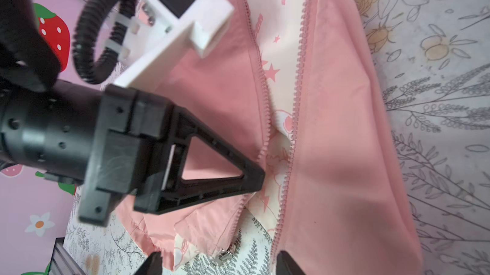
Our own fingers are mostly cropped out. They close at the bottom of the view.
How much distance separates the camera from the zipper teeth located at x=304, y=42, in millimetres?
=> 139 millimetres.
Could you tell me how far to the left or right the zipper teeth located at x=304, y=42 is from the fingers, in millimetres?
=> Right 60 millimetres.
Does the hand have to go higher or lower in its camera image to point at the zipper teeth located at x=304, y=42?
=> Up.
